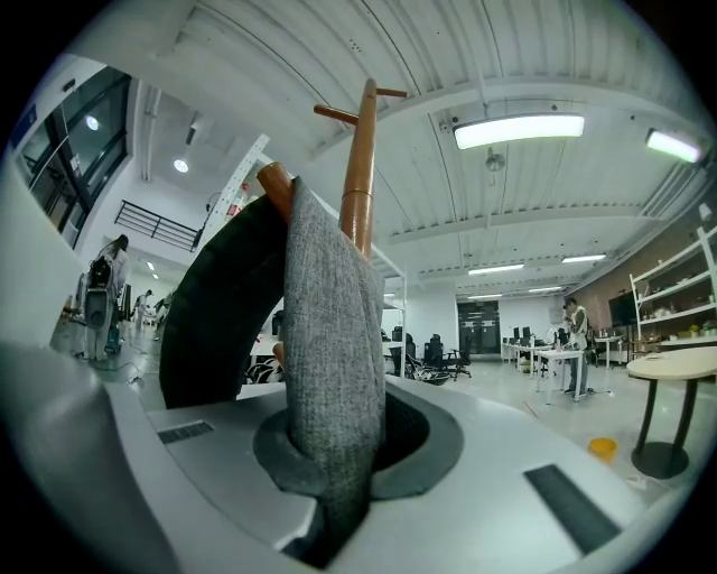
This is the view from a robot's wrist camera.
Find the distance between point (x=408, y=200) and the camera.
Somewhere near 7.0 feet.

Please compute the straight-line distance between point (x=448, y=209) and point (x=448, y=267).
About 7.0 feet apart.

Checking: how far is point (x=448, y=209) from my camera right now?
I'd estimate 7.2 feet.

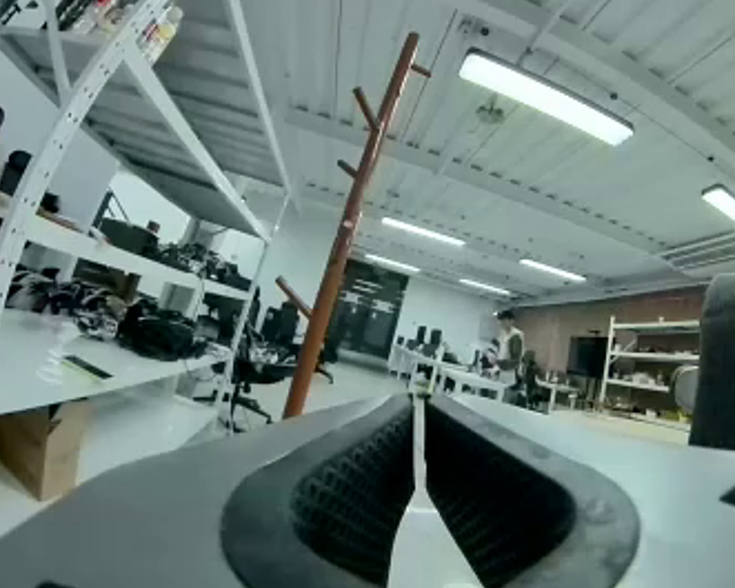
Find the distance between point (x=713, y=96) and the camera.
Somewhere near 4.1 feet.

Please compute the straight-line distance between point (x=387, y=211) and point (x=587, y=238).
About 9.3 feet apart.

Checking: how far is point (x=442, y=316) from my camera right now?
I'd estimate 16.9 feet.

